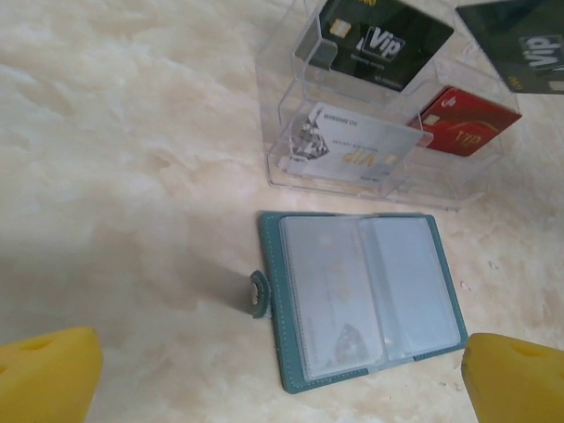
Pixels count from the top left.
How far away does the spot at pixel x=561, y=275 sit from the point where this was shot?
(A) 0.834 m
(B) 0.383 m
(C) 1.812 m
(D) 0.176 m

B

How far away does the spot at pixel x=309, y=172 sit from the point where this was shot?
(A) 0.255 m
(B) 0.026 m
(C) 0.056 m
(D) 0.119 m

A

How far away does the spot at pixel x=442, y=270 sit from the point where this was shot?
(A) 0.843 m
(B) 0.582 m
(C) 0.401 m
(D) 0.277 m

D

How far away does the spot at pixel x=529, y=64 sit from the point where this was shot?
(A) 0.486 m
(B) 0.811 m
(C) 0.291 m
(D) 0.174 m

D

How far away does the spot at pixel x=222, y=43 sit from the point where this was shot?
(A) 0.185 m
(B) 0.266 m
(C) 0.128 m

B

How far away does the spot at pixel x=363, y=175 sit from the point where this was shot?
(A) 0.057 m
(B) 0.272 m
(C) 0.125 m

B

